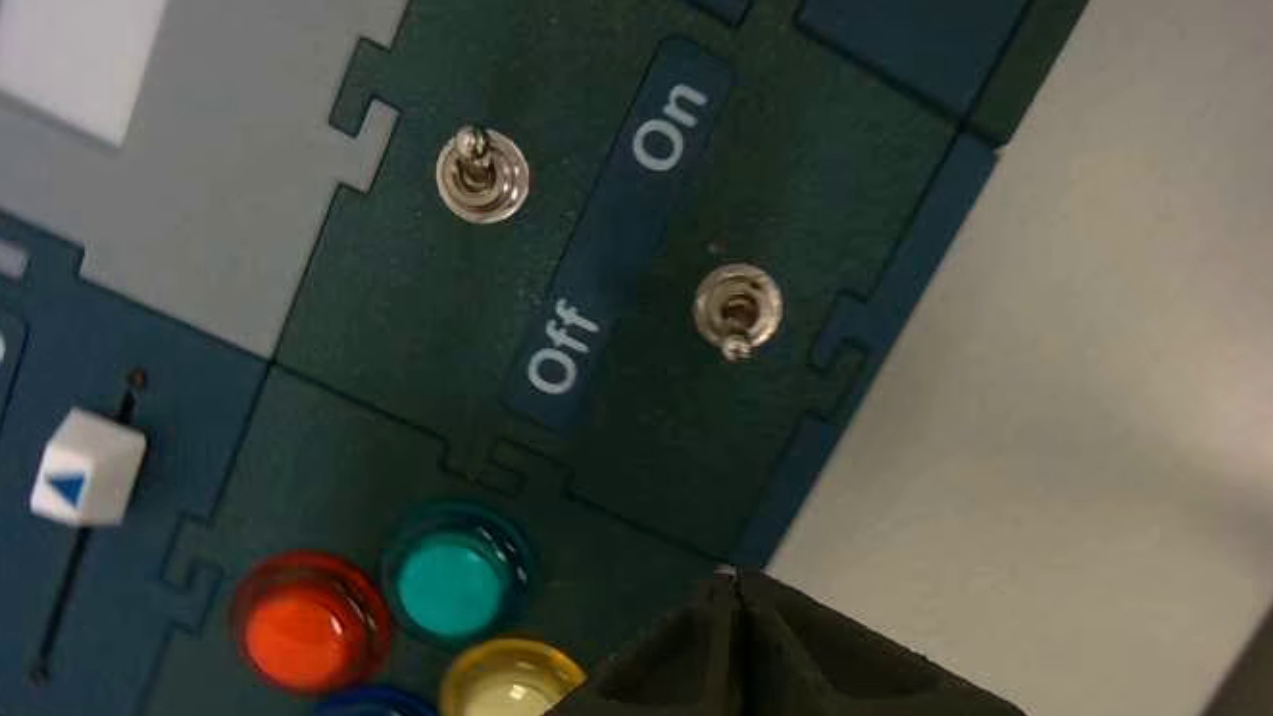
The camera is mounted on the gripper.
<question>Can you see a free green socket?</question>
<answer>Nope.</answer>
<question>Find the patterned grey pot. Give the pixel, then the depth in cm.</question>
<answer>Patterned grey pot not visible.</answer>
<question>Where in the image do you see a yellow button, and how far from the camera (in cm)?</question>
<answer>(x=502, y=693), 17.9 centimeters</answer>
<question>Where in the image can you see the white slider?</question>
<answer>(x=87, y=470)</answer>
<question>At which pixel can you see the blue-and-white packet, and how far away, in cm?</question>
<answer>Blue-and-white packet not found.</answer>
